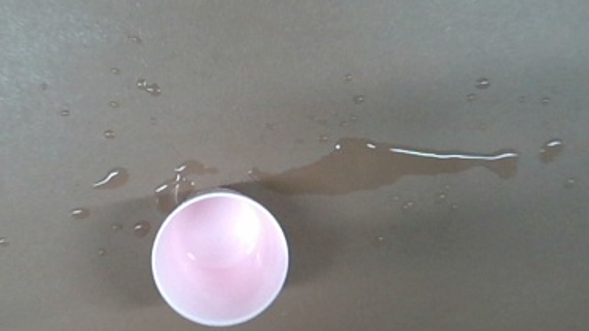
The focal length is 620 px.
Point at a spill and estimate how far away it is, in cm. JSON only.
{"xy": [361, 163], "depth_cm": 41.7}
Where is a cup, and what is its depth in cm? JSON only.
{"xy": [220, 251], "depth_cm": 41.9}
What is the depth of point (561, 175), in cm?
42.4
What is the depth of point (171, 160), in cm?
41.2
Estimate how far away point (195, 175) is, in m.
0.415
